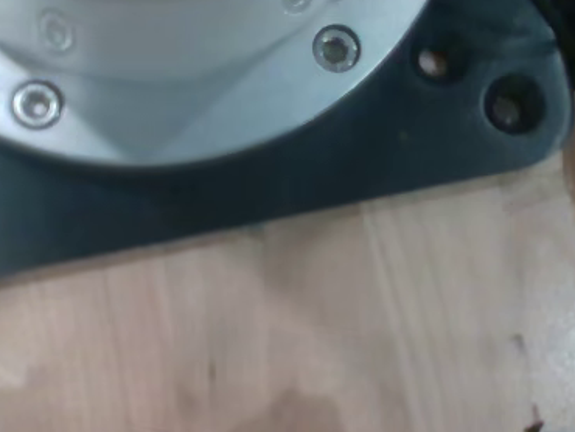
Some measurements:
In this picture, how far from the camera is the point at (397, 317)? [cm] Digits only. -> 18
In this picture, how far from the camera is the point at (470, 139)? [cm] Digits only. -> 19
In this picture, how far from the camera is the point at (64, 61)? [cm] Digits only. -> 12
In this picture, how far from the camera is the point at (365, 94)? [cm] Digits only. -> 17
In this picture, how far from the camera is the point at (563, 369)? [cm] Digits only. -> 19
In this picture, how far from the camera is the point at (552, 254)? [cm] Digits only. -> 19
